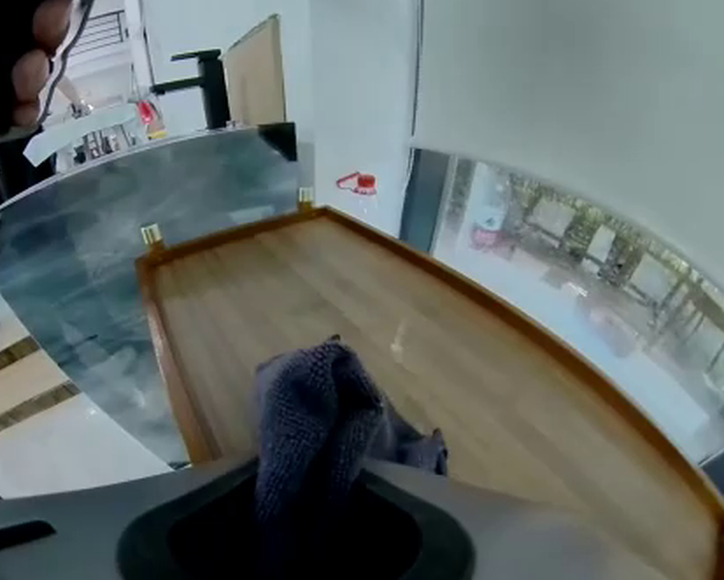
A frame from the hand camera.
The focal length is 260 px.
**Length of the straight line joining point x=528, y=191 and the dark cloth at x=307, y=410?**
Best guess: 36.4 in.

**Length of the straight line joining point x=467, y=165 and point x=521, y=149?**
Best guess: 13.0 in.

**Length of the straight line joining point x=281, y=298 and point x=74, y=346?**
Best guess: 15.3 in.

**Length of the straight line joining point x=414, y=268 and point x=232, y=379?**
Best guess: 9.2 in.

**Work out how far the dark cloth at x=307, y=410 is from the camera's viewpoint.**
Its depth is about 2.7 in.

